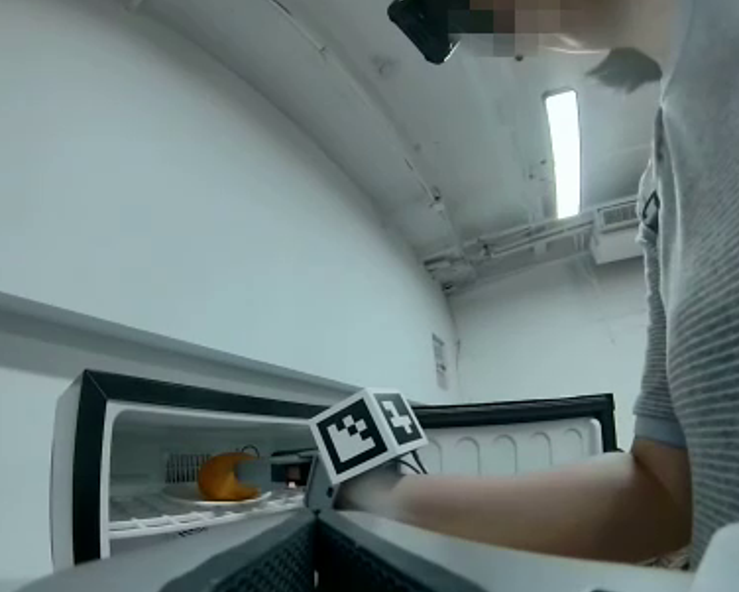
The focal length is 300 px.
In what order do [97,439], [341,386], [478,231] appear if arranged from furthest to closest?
[478,231]
[341,386]
[97,439]

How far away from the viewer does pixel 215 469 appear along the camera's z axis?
280mm

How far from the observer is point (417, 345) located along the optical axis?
2.667 meters

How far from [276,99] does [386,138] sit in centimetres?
84.4

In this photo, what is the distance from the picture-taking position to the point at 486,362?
341.1cm

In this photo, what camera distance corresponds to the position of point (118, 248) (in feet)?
2.562

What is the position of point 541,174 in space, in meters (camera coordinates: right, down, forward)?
(1.577, -1.145, 2.628)

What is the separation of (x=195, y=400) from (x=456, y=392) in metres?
3.467

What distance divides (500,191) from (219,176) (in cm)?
257.6

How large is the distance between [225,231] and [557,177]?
2271 millimetres

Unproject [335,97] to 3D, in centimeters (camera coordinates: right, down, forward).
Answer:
(-18.5, -137.3, 192.9)

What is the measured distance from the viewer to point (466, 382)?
11.249ft

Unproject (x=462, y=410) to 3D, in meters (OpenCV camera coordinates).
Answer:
(0.154, 0.175, 0.450)

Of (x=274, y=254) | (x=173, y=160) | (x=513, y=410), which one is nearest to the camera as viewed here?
(x=513, y=410)

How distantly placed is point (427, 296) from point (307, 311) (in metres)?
1.985

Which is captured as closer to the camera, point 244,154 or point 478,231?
point 244,154

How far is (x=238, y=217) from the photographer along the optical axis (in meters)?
1.303

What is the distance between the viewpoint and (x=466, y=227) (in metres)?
3.297

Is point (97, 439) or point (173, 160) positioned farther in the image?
point (173, 160)

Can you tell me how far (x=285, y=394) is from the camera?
1371 mm

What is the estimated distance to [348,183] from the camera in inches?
95.83

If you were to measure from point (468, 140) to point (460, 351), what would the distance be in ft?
7.534

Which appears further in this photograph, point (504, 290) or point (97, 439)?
point (504, 290)
